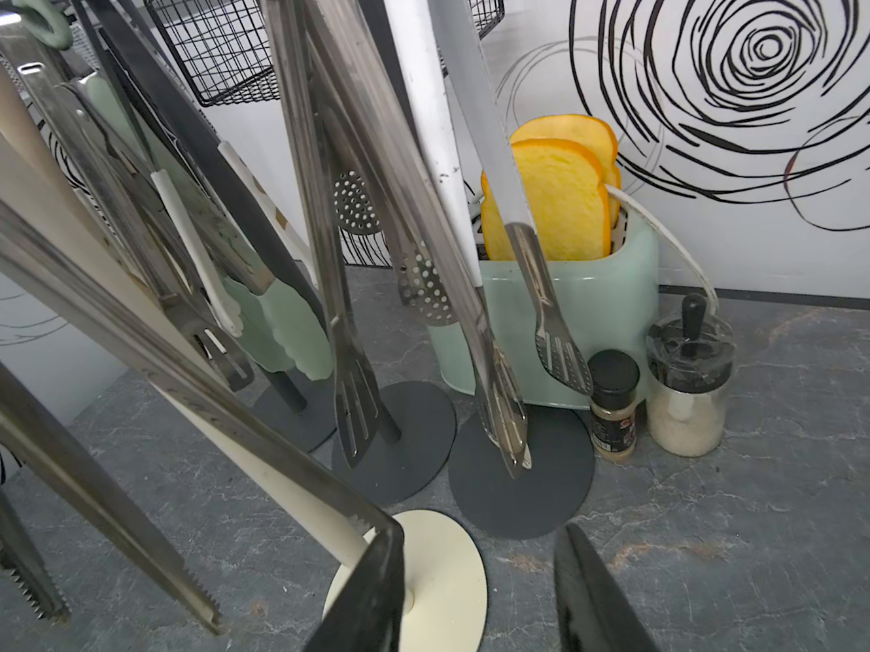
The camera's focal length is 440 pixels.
(1) right of the claw: the small jar located at x=615, y=371?
Solution: yes
(2) Depth reading at the small jar located at x=615, y=371 (inches)?
Solution: around 13.5 inches
